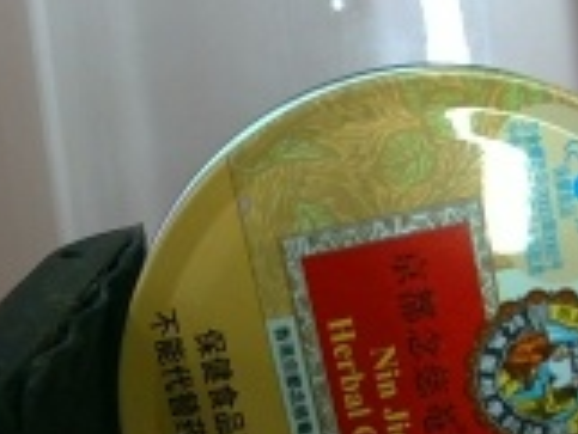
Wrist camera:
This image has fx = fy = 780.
Question: Is a tin visible? (yes/no)
Answer: yes

